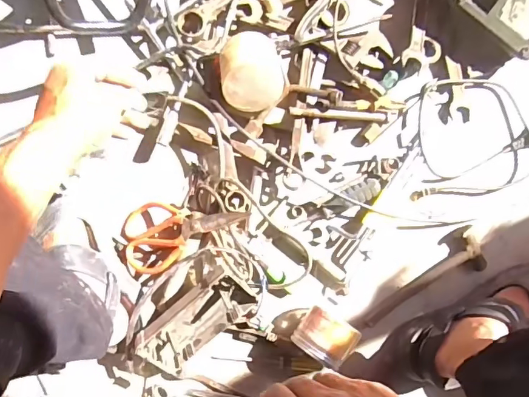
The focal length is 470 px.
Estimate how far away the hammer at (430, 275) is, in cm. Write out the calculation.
Edge pixels: (352, 322), (482, 255)
True size across the line of sight: about 22.4 cm
Size in the image = sqrt((482 - 352)^2 + (322 - 255)^2) = 146 px
Depth = focal length * true size / size in the image = 470 * 22.4 / 146 = 72.1 cm
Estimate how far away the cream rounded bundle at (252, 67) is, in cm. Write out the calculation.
Edge pixels: (252, 31), (252, 113)
True size across the line of sight: about 11.3 cm
Size in the image = 113 - 31 = 82 px
Depth = focal length * true size / size in the image = 470 * 11.3 / 82 = 64.8 cm
